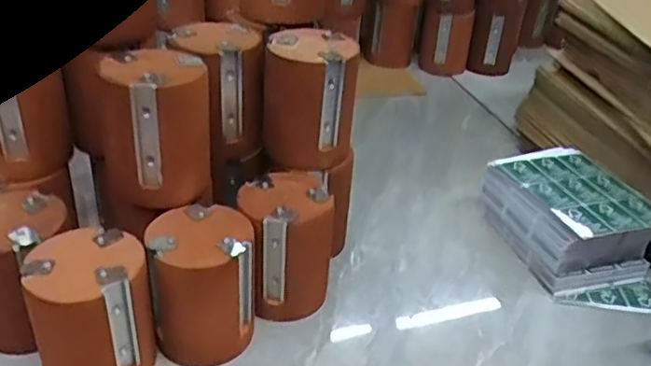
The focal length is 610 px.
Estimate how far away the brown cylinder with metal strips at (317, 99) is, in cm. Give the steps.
Opposite edges: (313, 28), (305, 170)
Actual size: about 12.3 cm
Apparent size = sqrt((313 - 305)^2 + (170 - 28)^2) = 142 px
Distance from the camera = focal length * actual size / apparent size = 610 * 12.3 / 142 = 52.8 cm
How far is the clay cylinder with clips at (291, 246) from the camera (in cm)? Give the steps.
Opposite edges: (281, 172), (305, 317)
Actual size: about 12.5 cm
Apparent size = sqrt((305 - 281)^2 + (317 - 172)^2) = 147 px
Distance from the camera = focal length * actual size / apparent size = 610 * 12.5 / 147 = 51.9 cm
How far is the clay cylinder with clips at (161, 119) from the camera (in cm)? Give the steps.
Opposite edges: (156, 48), (156, 209)
Actual size: about 12.3 cm
Apparent size = 209 - 48 = 161 px
Distance from the camera = focal length * actual size / apparent size = 610 * 12.3 / 161 = 46.6 cm
